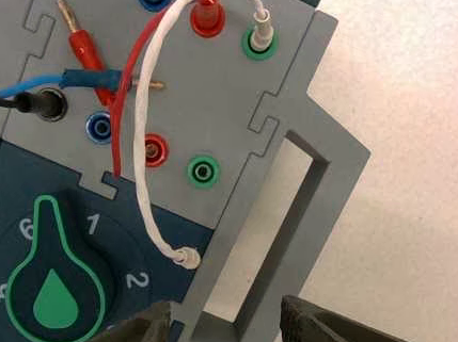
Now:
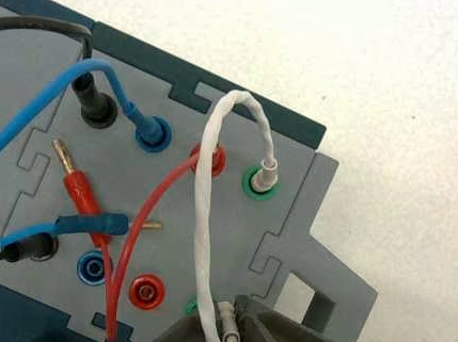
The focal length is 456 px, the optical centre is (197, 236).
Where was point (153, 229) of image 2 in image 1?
[156, 89]
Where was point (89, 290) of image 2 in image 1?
[97, 149]
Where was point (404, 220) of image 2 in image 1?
[408, 97]
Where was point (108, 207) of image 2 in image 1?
[111, 65]
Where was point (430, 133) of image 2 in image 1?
[442, 5]
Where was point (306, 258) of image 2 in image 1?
[303, 118]
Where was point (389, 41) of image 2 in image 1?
out of view
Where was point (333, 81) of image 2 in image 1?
out of view
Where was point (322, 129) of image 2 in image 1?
out of view
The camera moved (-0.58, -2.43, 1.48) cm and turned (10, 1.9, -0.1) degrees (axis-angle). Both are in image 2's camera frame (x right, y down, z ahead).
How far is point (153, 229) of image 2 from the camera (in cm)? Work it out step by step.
In image 1: (156, 89)
Lens distortion: small
Without the rotation = (156, 89) rotated by (-10, -1.9, 0.1) degrees = (143, 173)
Parallax in y = 173 - 229 = -56 px
Pixels from centre = 173 - 236 = -63 px
Depth = (focal length * move down - pixels from centre * move ahead) / parallax = (456 * (-2.43) - (-63) * 1.48) / (-56) = (-1108.08 - (-93.24)) / (-56) = -1014.84 / (-56) = 18.1 cm
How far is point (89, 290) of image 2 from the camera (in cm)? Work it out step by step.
In image 1: (97, 149)
Lens distortion: small
Without the rotation = (97, 149) rotated by (-10, -1.9, 0.1) degrees = (83, 229)
Parallax in y = 229 - 290 = -61 px
Pixels from centre = 229 - 236 = -7 px
Depth = (focal length * move down - pixels from centre * move ahead) / parallax = (456 * (-2.43) - (-7) * 1.48) / (-61) = (-1108.08 - (-10.36)) / (-61) = -1097.72 / (-61) = 18.0 cm
